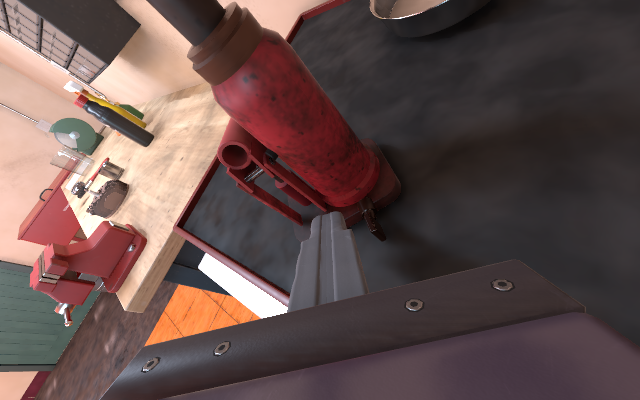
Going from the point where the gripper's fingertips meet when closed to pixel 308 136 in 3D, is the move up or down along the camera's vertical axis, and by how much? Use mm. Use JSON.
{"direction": "up", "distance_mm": 60}

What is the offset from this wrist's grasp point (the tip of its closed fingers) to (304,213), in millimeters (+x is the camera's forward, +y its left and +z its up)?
(62, 22, 8)

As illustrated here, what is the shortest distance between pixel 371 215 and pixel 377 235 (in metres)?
0.017

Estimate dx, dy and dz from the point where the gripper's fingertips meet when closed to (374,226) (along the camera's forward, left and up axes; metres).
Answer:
(0.001, -0.031, 0.002)

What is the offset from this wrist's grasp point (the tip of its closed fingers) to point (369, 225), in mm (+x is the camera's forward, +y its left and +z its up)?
(3, -28, 2)

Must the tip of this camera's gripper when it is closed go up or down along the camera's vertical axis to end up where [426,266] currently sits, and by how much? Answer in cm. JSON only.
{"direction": "down", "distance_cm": 2.5}

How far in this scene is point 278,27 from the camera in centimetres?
56.4

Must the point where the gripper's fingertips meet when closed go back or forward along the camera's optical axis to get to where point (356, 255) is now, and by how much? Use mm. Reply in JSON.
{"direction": "back", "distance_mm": 69}

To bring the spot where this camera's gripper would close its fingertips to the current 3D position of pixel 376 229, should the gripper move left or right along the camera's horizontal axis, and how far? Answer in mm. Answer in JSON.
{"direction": "right", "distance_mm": 32}

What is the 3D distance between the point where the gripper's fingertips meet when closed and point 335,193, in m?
0.038

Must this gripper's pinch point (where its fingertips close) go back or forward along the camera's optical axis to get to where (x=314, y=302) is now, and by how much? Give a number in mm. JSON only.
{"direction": "back", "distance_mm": 93}

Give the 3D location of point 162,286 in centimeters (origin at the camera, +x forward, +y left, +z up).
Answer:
(219.5, 132.7, -72.9)

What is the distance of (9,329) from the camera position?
2.382 meters

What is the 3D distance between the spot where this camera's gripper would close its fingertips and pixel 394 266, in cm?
5.5

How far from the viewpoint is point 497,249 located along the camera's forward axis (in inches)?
6.28

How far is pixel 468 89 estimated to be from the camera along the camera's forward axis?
223 millimetres

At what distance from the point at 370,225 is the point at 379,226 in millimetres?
16

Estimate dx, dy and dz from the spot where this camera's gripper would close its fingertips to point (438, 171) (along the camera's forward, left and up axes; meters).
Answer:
(0.020, -0.085, 0.043)

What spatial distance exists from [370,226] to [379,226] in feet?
0.052

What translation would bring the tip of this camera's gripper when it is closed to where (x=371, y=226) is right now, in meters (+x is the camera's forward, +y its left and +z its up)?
(0.002, -0.029, 0.002)
